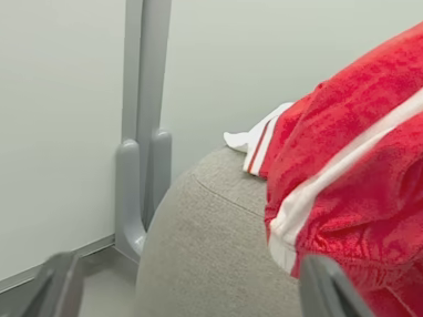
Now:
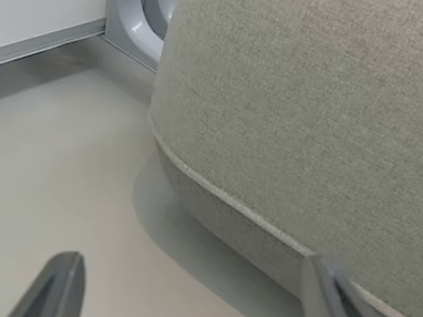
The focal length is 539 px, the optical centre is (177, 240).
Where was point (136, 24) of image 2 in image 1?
[138, 238]
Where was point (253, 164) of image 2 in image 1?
out of view
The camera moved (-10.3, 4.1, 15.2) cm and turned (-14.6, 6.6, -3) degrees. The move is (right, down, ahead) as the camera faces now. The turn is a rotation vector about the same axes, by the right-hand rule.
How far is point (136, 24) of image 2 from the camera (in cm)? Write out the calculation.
Match in image 1: (138, 238)
Lens distortion: small
Without the rotation = (138, 238) rotated by (14.6, -6.6, 3) degrees = (76, 92)
Shift in y = 92 − 24 = 68 px
Pixels from centre = 92 − 240 = -148 px
Depth = (focal length × move down − pixels from centre × move ahead) ÷ shift = (539 × 4.1 − (-148) × 15.2) ÷ 68 = (2209.9 − (-2249.6)) ÷ 68 = 4459.5 ÷ 68 = 65.6 cm
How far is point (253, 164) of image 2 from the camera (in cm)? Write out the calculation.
Match in image 1: out of view, so can't triangulate
Estimated depth ≈ 39.5 cm
